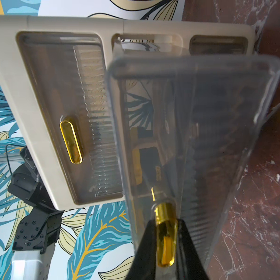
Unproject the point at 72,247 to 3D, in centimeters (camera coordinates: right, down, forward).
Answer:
(-27.9, 42.5, 72.7)

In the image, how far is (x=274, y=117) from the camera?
143 millimetres

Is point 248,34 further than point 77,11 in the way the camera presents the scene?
No

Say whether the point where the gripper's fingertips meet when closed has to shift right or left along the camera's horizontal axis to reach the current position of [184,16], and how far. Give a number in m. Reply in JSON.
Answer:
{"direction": "right", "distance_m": 0.091}

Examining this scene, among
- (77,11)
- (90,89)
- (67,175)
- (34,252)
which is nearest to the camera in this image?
(90,89)

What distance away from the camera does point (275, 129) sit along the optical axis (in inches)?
5.59

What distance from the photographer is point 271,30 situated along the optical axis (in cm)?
13.6

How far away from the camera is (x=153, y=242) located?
75mm

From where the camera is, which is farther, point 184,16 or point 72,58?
point 184,16

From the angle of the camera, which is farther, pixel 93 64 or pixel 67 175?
pixel 67 175

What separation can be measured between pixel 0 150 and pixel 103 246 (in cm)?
64.8

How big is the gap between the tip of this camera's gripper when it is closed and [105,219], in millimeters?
760

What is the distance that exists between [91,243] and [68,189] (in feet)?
2.108

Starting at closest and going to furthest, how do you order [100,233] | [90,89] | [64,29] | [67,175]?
[64,29] < [90,89] < [67,175] < [100,233]

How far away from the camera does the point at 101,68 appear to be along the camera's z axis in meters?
0.149

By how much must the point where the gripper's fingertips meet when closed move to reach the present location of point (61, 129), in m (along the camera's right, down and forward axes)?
(-0.092, -0.059, 0.077)

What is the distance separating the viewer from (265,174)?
16.0 cm

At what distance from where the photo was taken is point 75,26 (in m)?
0.132

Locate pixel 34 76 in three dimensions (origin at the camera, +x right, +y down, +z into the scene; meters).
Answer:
(-0.090, -0.052, 0.152)

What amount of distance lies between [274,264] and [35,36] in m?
0.315

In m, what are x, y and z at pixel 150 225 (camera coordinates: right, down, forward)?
(0.006, 0.044, 0.087)

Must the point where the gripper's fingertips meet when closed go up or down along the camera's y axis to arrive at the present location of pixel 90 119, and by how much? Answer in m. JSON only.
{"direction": "up", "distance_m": 0.069}

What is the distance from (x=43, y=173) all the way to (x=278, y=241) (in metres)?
0.270

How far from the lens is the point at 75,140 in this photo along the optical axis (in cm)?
17.9

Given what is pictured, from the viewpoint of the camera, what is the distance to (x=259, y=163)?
0.168m

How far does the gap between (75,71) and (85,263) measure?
0.782 m

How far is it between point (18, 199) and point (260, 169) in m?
0.973
